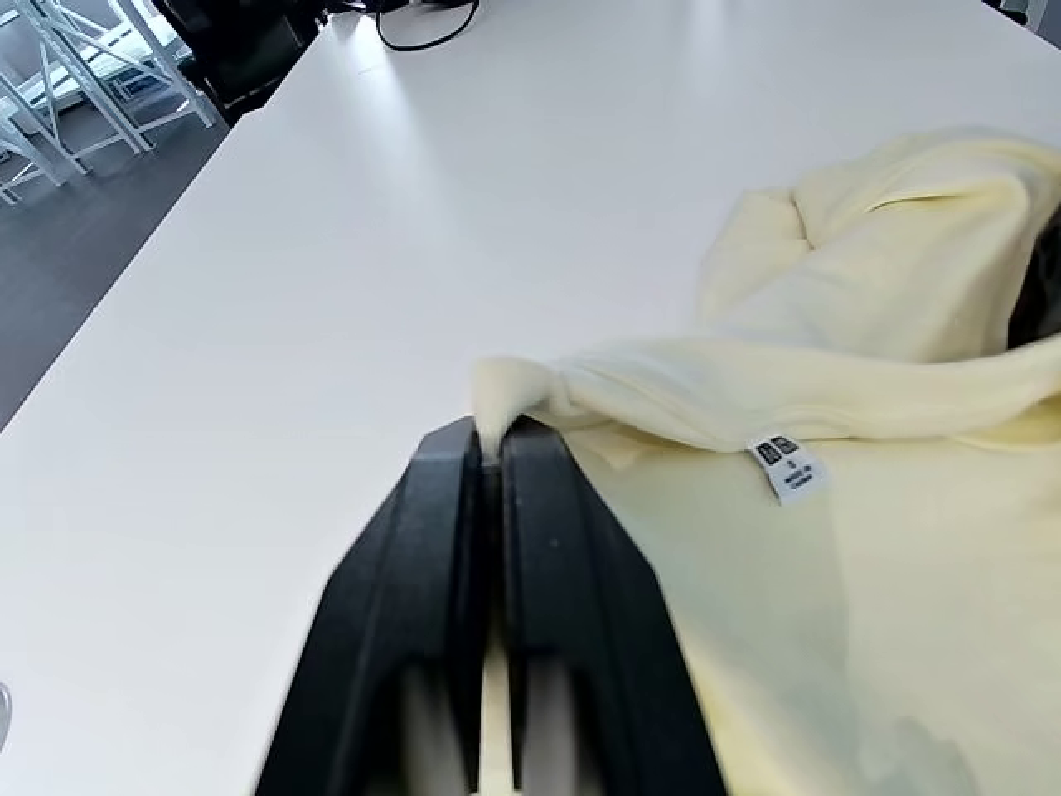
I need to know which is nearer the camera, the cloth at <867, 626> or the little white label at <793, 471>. the cloth
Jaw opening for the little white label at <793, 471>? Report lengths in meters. 0.018 meters
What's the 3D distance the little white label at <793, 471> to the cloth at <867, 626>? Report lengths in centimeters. 5.2 centimeters
